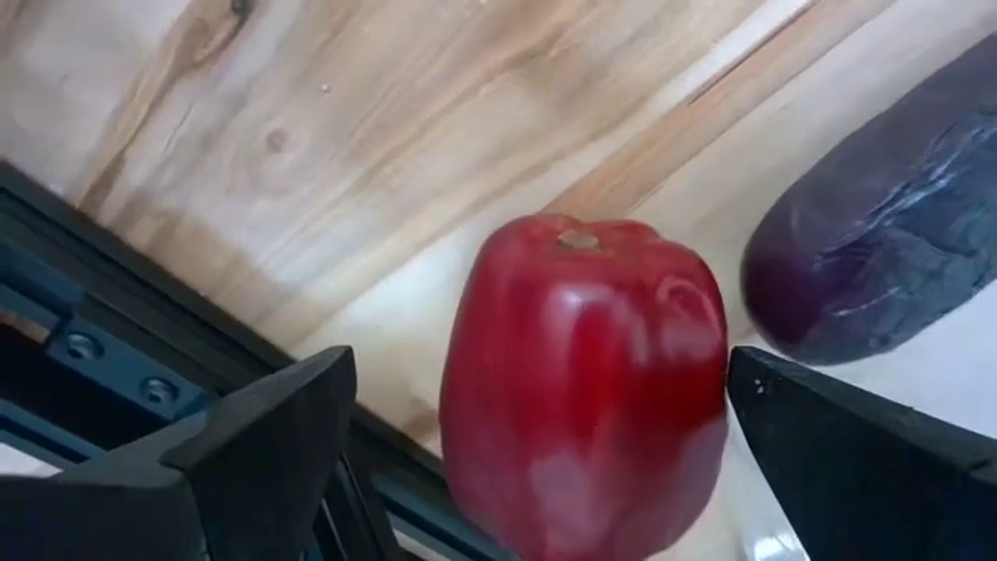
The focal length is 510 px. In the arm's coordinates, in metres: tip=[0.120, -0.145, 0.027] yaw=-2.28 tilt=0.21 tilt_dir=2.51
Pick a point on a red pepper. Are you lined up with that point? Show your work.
Red pepper: pixel (584, 374)
Going straight down, the gripper lands at: (548, 372)
Offset right in the image ≈ 0.006 m
Offset up in the image ≈ 0.007 m
Image right, in the arm's axes = (cos(yaw), sin(yaw)) = (cos(-2.28), sin(-2.28)) = (-0.651, -0.759)
Image up, in the arm's axes = (-sin(yaw), cos(yaw)) = (0.759, -0.651)
Move = offset right × image right + offset up × image up = 0.006 × (-0.651, -0.759) + 0.007 × (0.759, -0.651) = (0.001, -0.009) m
Goal = tip + move = (0.120, -0.145) + (0.001, -0.009) = (0.121, -0.154) m
Distance to move = √(0.001² + (-0.009)²) = 0.009 m
Lined up (within 0.02 m)? 0.009 < 0.02, so yes
